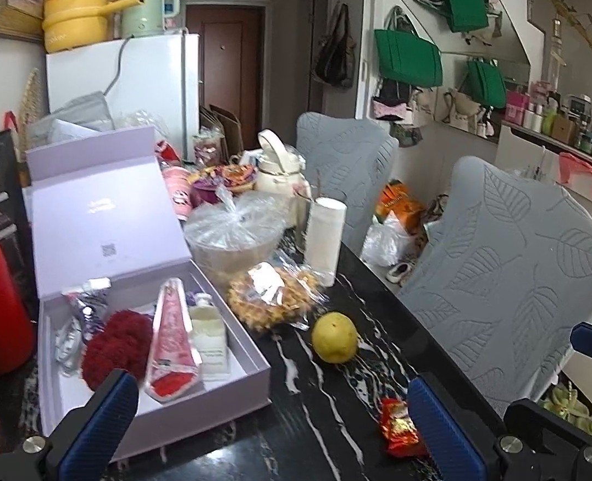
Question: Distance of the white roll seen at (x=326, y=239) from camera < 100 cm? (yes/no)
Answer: yes

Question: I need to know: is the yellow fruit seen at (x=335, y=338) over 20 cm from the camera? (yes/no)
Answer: yes

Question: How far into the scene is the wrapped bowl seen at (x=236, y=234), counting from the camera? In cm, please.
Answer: 44.5 cm

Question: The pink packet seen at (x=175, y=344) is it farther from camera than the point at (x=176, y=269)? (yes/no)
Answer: no

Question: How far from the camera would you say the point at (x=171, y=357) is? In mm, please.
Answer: 325 mm

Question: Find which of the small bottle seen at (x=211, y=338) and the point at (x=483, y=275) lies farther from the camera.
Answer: the point at (x=483, y=275)

